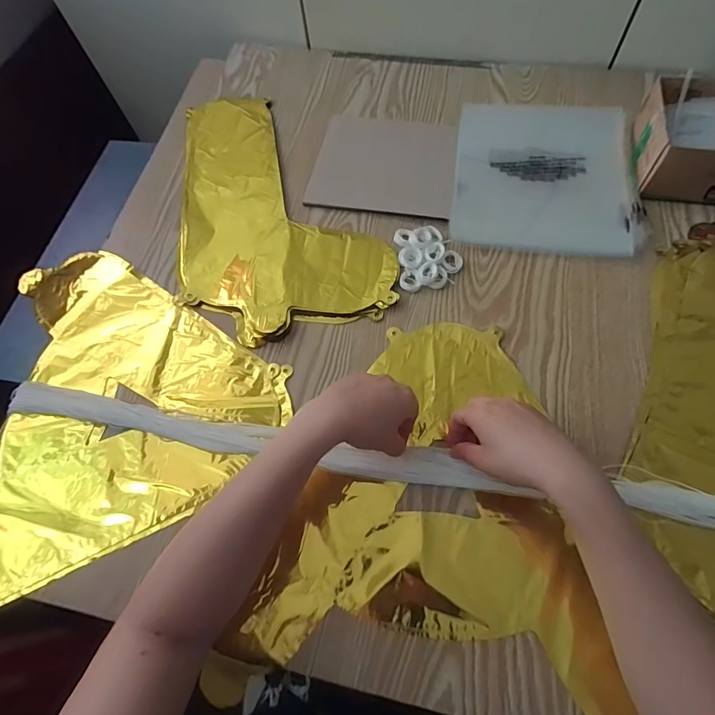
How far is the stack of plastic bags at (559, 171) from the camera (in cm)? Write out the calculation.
Edges: (451, 210), (643, 211)
Physical span ≈ 23.9 cm
Span in pixels = sqrt((643 - 451)^2 + (211 - 210)^2) = 192 px
Focal length ≈ 420 px
Distance = focal length * physical span / span in pixels = 420 * 23.9 / 192 = 52.3 cm
